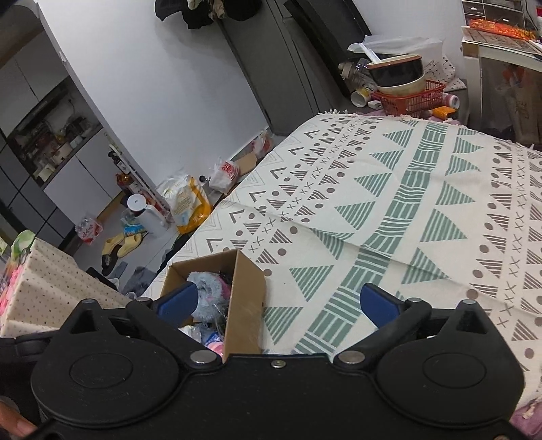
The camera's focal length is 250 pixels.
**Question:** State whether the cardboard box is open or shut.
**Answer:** Open at the top

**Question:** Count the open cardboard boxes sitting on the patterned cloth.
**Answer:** There is one open cardboard box on the cloth.

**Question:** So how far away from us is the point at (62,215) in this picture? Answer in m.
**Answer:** 2.10 metres

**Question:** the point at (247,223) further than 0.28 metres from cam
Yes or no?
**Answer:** yes

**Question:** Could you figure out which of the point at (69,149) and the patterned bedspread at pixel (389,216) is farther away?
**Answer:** the point at (69,149)

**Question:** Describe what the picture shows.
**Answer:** A black two-fingered gripper with blue pads reaches over a bed or table covered in a white cloth with green and brown patterns, with an open cardboard box of items on it and a cluttered room behind.

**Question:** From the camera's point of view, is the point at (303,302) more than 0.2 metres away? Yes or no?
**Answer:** yes

